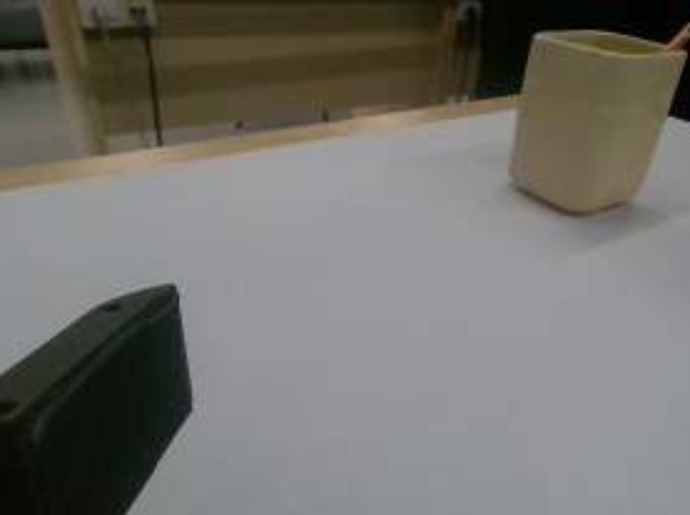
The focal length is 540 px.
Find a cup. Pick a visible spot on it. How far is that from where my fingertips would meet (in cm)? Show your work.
Where the fingertips would meet: at (446, 308), depth ≈ 11.2 cm
Cup: at (601, 75), depth ≈ 33.6 cm
Ahead = object depth − fingertip depth = 33.6 − 11.2 = 22.4 cm
Right of the fingertips ≈ 11.7 cm
Down from the fingertips ≈ -14.1 cm
Straight-line distance = √(ahead² + right² + down²) = √(22.4² + 11.7² + (-14.1)²) = 28.9 cm
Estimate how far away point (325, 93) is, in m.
1.762
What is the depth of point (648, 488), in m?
0.202
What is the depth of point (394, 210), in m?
0.381
